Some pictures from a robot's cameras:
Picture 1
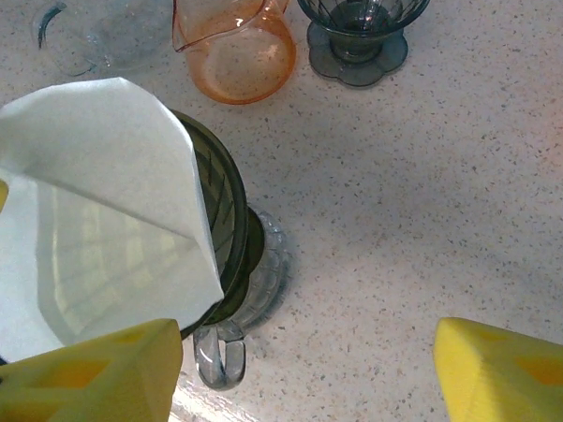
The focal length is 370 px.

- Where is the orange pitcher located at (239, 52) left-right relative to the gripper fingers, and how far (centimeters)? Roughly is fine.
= left by 6
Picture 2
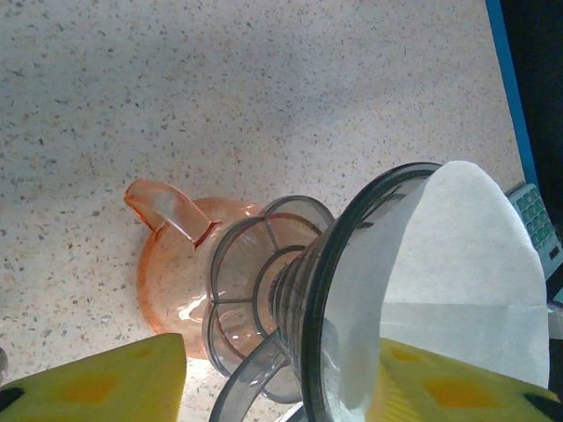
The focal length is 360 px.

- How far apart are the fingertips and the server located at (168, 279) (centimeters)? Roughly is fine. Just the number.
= 15
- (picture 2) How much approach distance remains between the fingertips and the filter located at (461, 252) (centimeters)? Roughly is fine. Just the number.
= 5
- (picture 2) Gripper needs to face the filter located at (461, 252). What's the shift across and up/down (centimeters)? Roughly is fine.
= right by 7, up by 0
